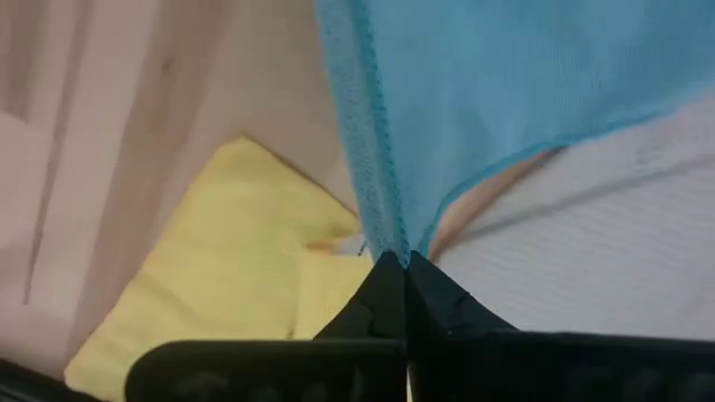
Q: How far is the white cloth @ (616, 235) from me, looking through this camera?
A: 0.244 meters
